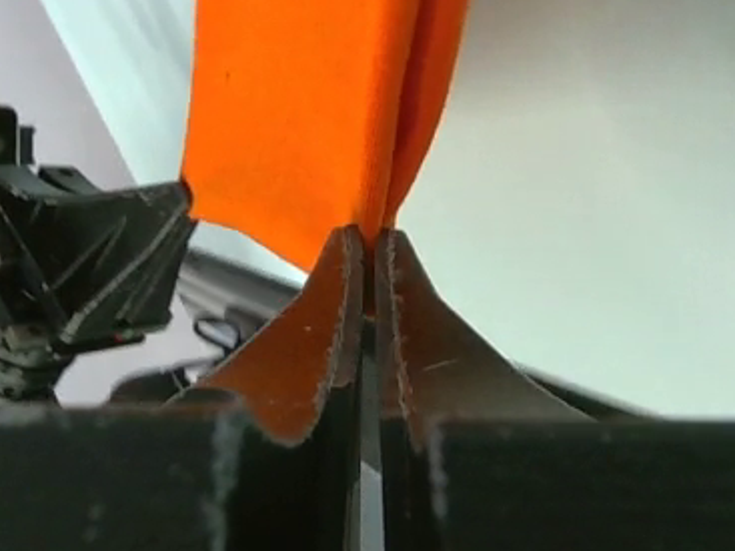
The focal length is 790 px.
how far away is point column 705, row 249 from the camera in this shot
In cm, please. Number only.
20.9

Out of point column 507, row 265 and point column 83, row 327, which is closer in?
point column 507, row 265

Depth to point column 647, row 209, please. In cm, please. Number only.
21.8

what's the real distance point column 705, row 249 to point column 723, row 15
In cm, please. Number only.
6.6

how far past point column 69, row 519 is point column 723, row 15, depth-wise
In cm, please. Number only.
13.2

please estimate depth for point column 623, row 95
In cm, please. Number only.
20.4

